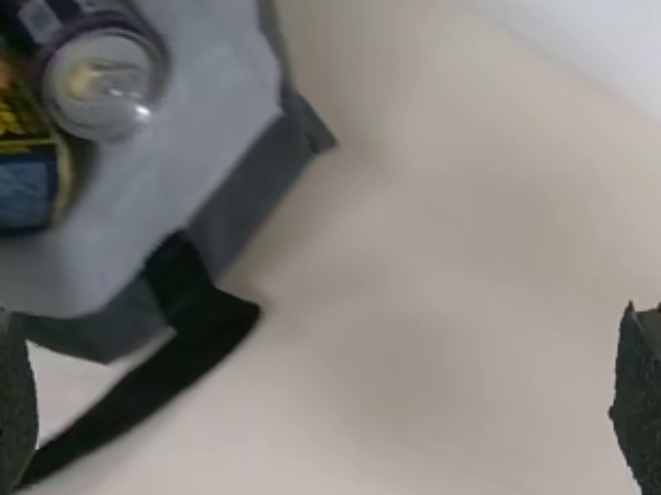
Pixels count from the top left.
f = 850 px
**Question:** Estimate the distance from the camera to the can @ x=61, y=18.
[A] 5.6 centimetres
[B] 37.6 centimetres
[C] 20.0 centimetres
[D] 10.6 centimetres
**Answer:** [B]

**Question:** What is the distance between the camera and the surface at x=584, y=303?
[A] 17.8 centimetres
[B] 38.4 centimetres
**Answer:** [B]

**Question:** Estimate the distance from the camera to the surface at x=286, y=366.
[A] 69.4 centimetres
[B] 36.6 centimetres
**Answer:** [B]

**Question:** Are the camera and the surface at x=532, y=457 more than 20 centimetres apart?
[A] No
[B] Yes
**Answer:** [B]

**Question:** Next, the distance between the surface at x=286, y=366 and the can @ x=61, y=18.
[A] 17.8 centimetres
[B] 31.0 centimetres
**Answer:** [A]

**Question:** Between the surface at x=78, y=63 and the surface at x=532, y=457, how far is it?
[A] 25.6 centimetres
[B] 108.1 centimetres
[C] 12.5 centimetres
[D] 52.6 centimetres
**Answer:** [A]

